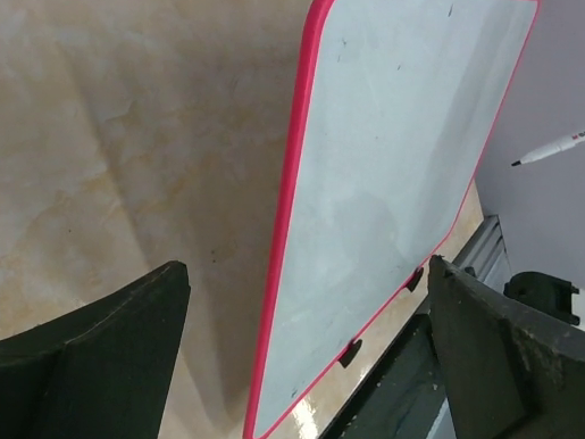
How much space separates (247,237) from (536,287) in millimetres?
405

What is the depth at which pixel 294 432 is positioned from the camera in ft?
1.231

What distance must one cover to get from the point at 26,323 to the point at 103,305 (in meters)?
0.164

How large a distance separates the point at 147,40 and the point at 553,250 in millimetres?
816

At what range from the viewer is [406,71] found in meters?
0.242

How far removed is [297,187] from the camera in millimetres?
199

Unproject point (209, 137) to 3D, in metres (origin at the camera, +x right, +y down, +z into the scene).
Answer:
(-0.064, -0.063, 0.341)

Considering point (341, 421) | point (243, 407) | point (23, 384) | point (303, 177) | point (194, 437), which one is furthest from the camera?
point (341, 421)

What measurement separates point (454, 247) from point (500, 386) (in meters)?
0.644

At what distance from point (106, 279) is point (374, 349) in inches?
12.34

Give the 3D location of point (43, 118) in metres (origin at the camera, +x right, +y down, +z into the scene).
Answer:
(-0.141, -0.057, 0.251)

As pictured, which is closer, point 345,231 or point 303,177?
point 303,177

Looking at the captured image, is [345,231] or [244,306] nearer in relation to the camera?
[345,231]

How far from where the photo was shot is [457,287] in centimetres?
11.5

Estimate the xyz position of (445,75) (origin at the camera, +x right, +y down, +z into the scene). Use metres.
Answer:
(0.105, -0.099, 0.300)

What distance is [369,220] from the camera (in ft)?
0.983

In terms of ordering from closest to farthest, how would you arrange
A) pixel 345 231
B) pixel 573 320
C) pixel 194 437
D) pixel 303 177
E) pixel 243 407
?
pixel 303 177 → pixel 345 231 → pixel 194 437 → pixel 243 407 → pixel 573 320

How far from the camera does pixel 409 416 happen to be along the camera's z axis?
51.0 centimetres

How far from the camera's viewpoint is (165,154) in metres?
0.309

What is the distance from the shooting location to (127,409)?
0.334 ft

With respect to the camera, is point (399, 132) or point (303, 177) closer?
point (303, 177)

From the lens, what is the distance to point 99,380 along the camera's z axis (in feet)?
0.292

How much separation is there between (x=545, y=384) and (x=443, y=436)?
22.82 inches
